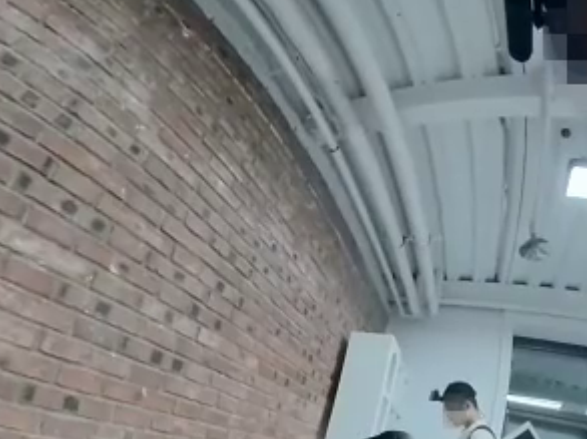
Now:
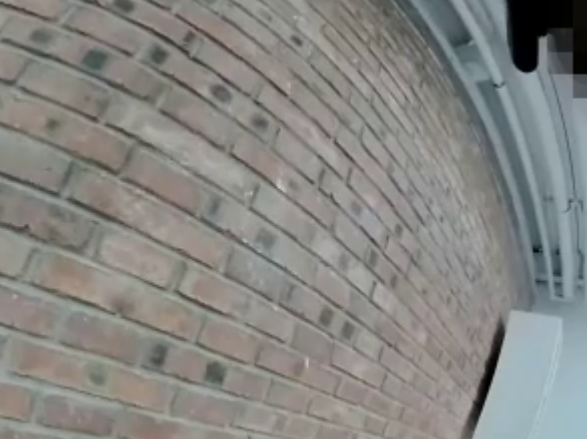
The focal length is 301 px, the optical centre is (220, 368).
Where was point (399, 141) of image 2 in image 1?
[223, 216]
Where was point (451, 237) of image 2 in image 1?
[278, 283]
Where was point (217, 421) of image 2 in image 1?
[76, 438]
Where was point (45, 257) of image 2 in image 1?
out of view
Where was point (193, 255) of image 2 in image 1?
[49, 325]
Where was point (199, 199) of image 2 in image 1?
[52, 287]
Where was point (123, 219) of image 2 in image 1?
[0, 305]
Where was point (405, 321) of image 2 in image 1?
[233, 353]
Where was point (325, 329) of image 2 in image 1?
[157, 366]
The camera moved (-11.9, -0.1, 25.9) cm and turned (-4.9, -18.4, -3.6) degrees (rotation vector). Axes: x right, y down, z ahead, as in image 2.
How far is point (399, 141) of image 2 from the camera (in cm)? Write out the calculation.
Match in image 1: (223, 216)
Lens distortion: too large to triangulate
Depth: about 59.9 cm
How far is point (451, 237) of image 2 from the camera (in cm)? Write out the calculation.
Match in image 1: (278, 283)
Lens distortion: too large to triangulate
Depth: about 81.2 cm
